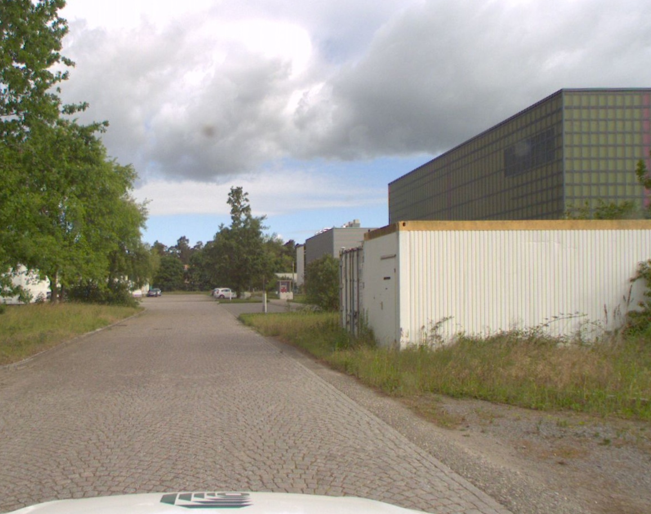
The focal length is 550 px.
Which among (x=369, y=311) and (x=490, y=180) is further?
(x=490, y=180)

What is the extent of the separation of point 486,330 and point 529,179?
69.8 ft

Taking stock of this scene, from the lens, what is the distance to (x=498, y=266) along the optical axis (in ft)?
39.6

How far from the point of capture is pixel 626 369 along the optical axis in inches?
346

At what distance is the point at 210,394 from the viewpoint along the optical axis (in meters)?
7.87

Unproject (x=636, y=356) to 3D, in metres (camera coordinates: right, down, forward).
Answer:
(4.82, 1.63, 10.23)

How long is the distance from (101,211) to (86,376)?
776 inches

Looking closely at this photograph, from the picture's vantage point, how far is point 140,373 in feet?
32.1

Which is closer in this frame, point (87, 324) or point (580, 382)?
point (580, 382)

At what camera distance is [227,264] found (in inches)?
2498

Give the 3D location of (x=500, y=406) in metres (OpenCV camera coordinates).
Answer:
(2.11, 1.89, 7.57)

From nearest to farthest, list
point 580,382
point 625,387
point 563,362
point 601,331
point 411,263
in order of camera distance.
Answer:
point 625,387 < point 580,382 < point 563,362 < point 411,263 < point 601,331

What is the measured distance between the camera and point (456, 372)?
889 cm

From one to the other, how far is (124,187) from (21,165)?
21137mm

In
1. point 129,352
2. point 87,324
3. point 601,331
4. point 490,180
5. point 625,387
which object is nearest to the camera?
point 625,387

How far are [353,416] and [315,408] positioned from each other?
0.59 metres

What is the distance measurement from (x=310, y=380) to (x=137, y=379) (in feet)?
9.85

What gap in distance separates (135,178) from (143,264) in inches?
324

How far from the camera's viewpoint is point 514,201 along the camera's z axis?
3246cm

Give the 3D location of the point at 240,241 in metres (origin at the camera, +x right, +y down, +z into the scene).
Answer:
(-10.49, -1.88, 64.72)

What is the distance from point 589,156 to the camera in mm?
28851

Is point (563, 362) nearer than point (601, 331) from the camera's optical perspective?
Yes

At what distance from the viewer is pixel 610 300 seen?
493 inches
